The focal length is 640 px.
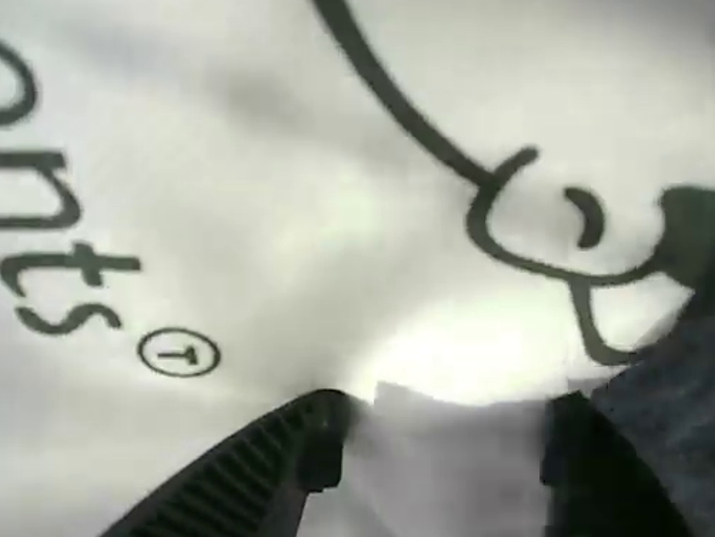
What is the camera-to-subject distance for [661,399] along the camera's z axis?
127 millimetres

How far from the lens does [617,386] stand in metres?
0.12

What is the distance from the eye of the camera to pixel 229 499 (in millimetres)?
97

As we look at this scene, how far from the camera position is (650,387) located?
12.4cm

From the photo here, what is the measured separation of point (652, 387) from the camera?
0.409 feet

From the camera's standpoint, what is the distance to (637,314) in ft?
0.35

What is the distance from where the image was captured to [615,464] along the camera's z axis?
0.332 feet

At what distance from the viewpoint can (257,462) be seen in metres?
0.10

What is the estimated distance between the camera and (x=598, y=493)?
0.10 m
